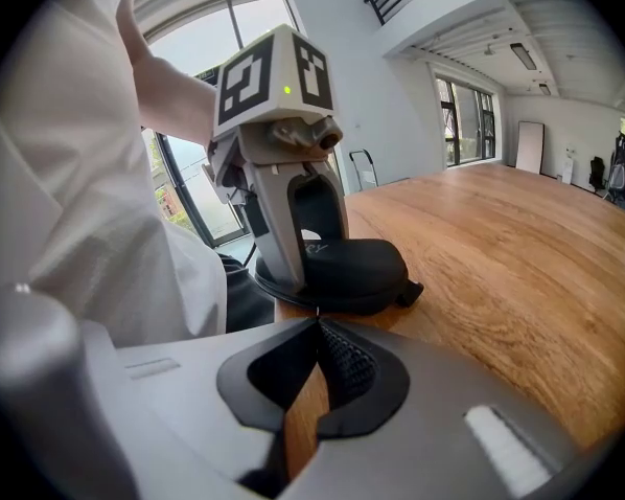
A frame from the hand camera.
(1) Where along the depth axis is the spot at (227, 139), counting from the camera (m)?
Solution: 0.100 meters
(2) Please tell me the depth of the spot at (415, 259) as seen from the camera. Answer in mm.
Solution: 166 millimeters
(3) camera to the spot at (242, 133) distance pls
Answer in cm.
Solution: 9.3 centimeters
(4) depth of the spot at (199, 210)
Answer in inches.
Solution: 90.3 inches
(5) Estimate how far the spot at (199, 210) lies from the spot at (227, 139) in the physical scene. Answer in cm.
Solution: 290.9 centimeters
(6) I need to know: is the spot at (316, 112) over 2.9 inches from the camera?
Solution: yep
